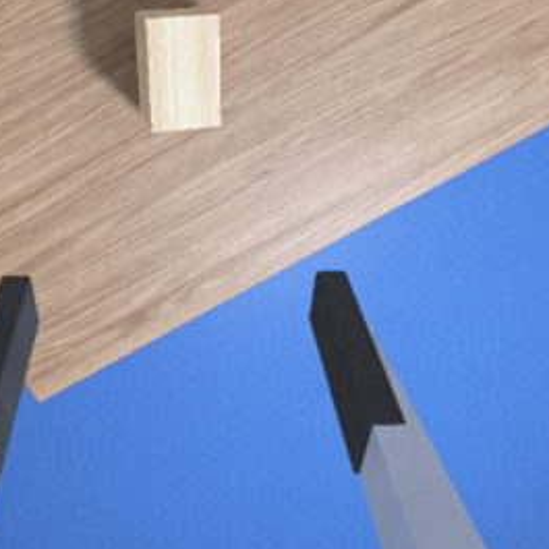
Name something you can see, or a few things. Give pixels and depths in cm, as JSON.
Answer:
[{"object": "block", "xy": [179, 67], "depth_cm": 29.7}]

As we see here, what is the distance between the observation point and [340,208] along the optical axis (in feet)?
1.439

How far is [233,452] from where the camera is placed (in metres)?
1.908

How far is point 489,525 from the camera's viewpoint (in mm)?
2540

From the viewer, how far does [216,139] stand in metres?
0.375

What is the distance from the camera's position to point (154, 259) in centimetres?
40.5
